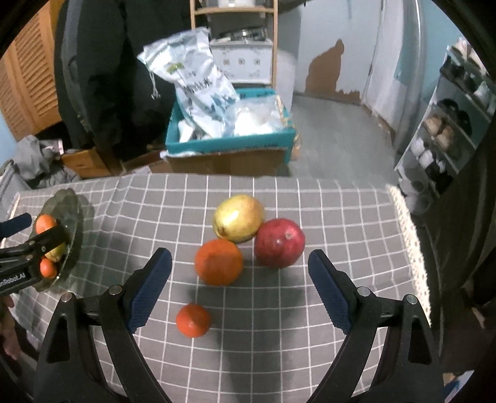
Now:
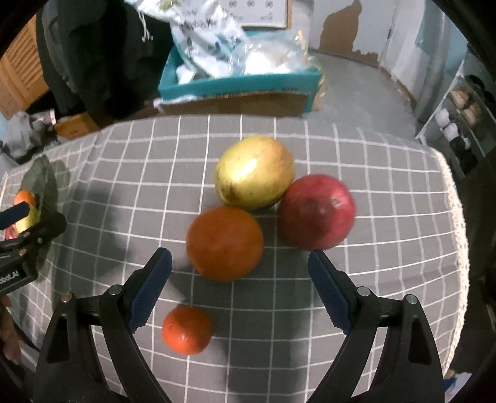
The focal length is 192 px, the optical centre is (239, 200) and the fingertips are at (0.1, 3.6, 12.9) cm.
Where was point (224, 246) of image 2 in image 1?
[218, 264]
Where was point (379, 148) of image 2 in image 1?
[332, 194]
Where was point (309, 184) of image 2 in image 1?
[271, 225]
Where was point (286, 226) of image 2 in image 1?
[258, 252]
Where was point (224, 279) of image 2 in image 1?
[218, 285]
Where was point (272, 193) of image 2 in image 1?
[248, 231]
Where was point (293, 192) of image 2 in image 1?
[262, 231]
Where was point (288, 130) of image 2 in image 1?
[263, 187]
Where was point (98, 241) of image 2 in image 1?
[125, 262]
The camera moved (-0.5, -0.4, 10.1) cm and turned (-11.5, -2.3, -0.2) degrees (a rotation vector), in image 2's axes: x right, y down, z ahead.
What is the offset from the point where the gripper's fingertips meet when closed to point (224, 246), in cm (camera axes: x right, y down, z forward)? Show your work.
Match in image 1: (218, 264)
Lens distortion: too large to triangulate
Estimated depth ≈ 13.6 cm
Right of the camera = (x − centre x) × depth / focal length = (224 − 239) × 13.6 / 192 = -1.1 cm
Down from the camera = (y − centre y) × depth / focal length = (246 − 200) × 13.6 / 192 = 3.3 cm
Offset = (right, down, depth) − fingertips = (-1.1, 3.3, 13.6) − (0.1, 3.6, 12.9) = (-1.2, -0.3, 0.7) cm
Between the fingers? maybe
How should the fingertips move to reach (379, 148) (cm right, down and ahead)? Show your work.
Match in image 1: (332, 194)
Lens distortion: too large to triangulate
Estimated depth ≈ 20.0 cm
Right of the camera ≈ 18.7 cm
Down from the camera ≈ -7.0 cm
Offset = (right, down, depth) − fingertips = (18.7, -7.0, 20.0) − (0.1, 3.6, 12.9) = (18.6, -10.6, 7.1) cm
Between the fingers? no
